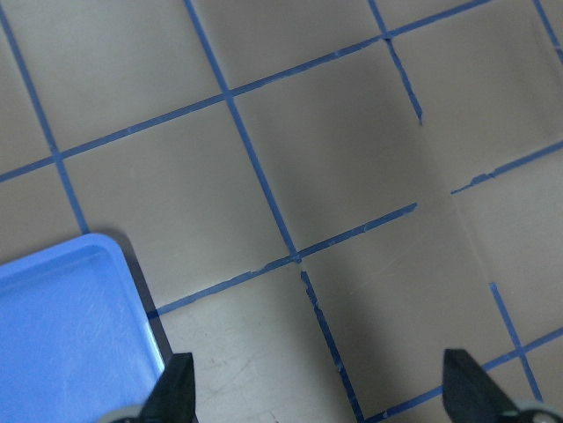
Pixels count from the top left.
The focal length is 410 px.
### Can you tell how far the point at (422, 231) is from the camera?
~0.564 metres

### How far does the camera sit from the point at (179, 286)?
~0.533 metres

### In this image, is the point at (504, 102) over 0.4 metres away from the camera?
yes

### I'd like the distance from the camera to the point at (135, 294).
~0.524 metres

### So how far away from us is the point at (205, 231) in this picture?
~0.541 metres

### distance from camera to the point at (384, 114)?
~0.571 metres

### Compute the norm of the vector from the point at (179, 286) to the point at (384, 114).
~0.367 metres

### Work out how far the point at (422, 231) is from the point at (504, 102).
~0.225 metres

